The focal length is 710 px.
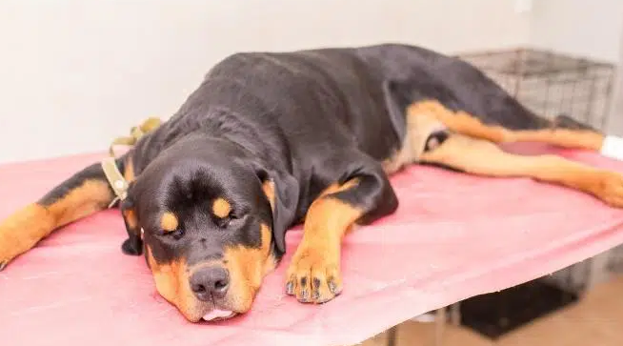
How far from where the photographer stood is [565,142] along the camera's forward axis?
2.16 metres

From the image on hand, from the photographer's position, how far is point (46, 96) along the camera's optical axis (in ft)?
6.97

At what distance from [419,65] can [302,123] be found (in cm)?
62

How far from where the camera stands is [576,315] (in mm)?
2977

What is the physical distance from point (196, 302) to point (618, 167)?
4.45 ft

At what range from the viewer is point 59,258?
144 centimetres

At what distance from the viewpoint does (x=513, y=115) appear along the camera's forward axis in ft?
6.92

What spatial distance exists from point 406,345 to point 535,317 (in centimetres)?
58

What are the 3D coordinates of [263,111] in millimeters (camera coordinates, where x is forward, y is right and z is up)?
(1667, -112, 142)

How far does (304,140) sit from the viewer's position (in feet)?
5.48

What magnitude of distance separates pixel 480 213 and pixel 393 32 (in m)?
1.35

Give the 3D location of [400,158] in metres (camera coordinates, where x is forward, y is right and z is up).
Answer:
(2.08, 0.26, 0.04)

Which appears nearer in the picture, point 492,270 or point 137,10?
point 492,270

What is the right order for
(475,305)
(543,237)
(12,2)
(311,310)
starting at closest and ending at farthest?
(311,310) → (543,237) → (12,2) → (475,305)

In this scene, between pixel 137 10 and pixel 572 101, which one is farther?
pixel 572 101

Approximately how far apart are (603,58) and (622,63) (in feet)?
0.26

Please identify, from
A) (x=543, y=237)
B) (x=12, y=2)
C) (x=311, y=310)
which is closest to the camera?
(x=311, y=310)

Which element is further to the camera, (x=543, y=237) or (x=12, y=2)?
(x=12, y=2)

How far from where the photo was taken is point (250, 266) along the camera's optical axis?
4.30 feet

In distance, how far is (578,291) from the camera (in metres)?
3.12

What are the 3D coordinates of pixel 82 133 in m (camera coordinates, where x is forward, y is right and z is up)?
(2.23, -0.72, 0.12)

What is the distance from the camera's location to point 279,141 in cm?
162

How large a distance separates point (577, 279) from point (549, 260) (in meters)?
1.76
